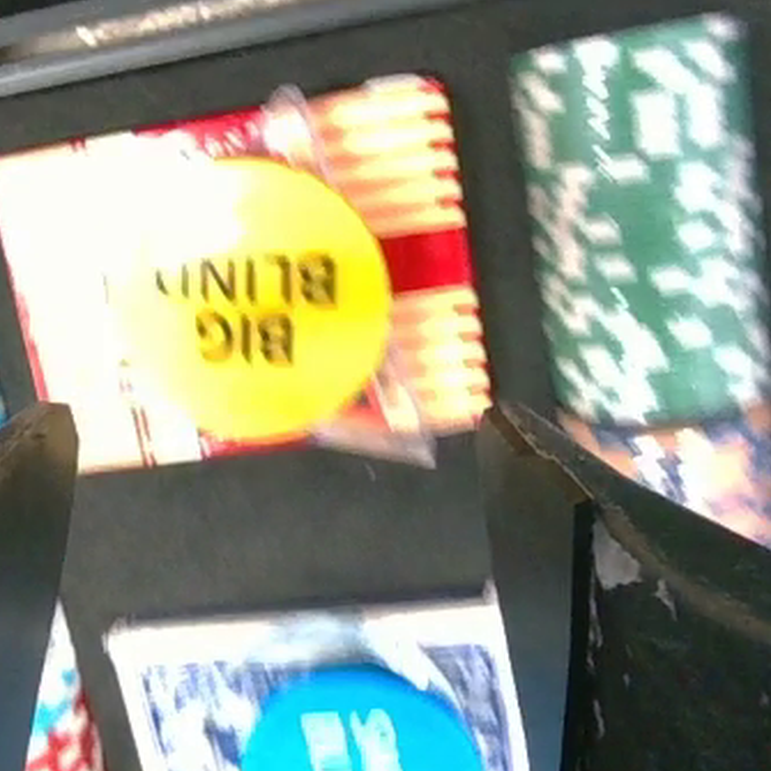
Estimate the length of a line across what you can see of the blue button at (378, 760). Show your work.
Actual size ≈ 4.8 cm
Edge pixels: (242, 760), (482, 760)
Size in pixels = 482 - 242 = 240 px
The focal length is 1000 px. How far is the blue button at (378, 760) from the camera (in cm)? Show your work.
Depth = focal length · actual size / size in pixels = 1000 · 4.8 / 240 = 20.0 cm
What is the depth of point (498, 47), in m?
0.180
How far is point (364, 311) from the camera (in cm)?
17.3
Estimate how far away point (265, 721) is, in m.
0.201
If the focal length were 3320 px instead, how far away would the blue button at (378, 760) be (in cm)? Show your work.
Depth = focal length · actual size / size in pixels = 3320 · 4.8 / 240 = 66.4 cm
